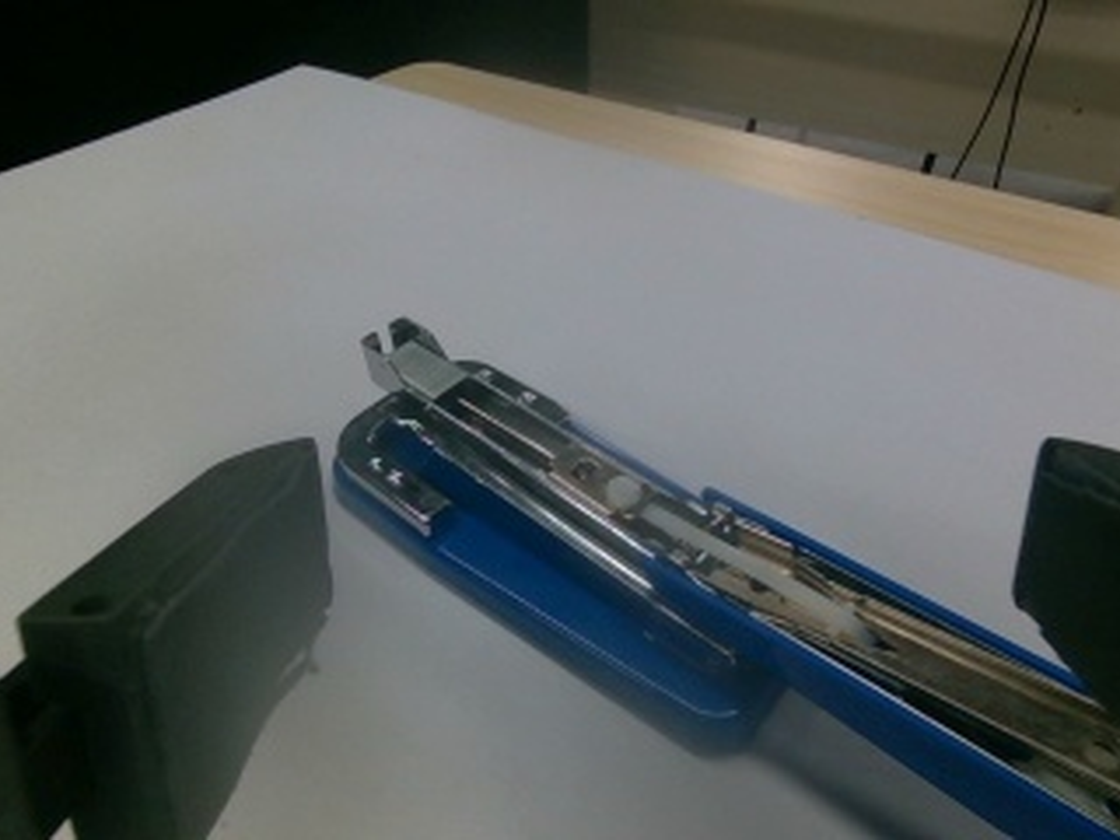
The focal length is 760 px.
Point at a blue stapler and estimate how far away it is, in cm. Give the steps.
Pixel: (698, 607)
Edges: (705, 750), (816, 544)
Apparent span = sqrt((816 - 705)**2 + (750 - 544)**2) = 234 px
Real span ~ 4.8 cm
Distance = focal length * real span / apparent span = 760 * 4.8 / 234 = 15.6 cm
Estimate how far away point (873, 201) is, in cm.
37.0
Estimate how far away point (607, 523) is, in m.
0.163
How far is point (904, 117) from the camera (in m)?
1.296
